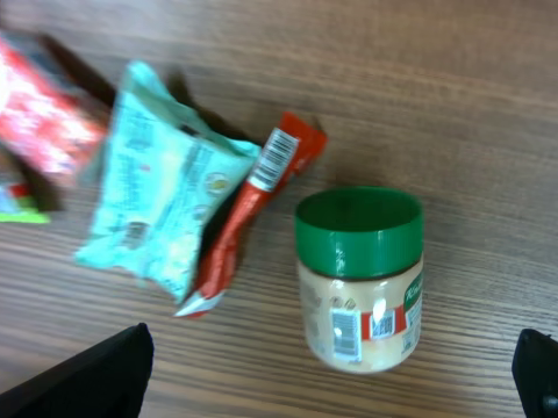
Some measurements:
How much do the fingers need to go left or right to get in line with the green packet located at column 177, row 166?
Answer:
left by 0.078 m
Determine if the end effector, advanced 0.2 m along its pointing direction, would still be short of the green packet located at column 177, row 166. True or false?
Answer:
false
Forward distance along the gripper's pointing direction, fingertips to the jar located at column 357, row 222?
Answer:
0.081 m
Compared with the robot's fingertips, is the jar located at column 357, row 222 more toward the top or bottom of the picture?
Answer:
top
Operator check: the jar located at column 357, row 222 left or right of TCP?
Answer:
right
